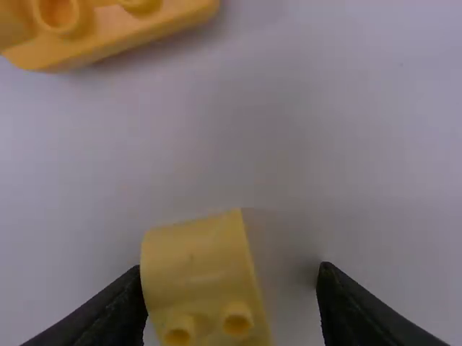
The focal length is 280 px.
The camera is 8.7 cm above the table.
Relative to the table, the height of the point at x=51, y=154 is 0.0 cm.
